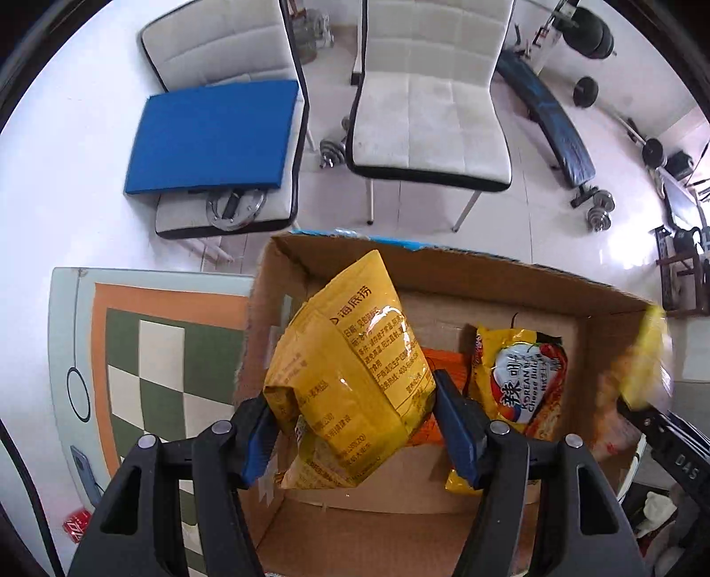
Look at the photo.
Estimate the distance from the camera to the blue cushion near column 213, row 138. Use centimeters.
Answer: Approx. 50.8 cm.
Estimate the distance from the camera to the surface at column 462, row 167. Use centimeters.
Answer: Approx. 58.3 cm.
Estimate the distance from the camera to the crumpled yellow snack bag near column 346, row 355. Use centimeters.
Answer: Approx. 8.6 cm.
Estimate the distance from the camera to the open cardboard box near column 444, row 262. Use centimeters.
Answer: Approx. 15.7 cm.
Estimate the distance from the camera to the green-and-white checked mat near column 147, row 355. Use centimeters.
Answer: Approx. 26.3 cm.
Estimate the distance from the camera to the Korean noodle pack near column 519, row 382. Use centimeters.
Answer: Approx. 19.8 cm.
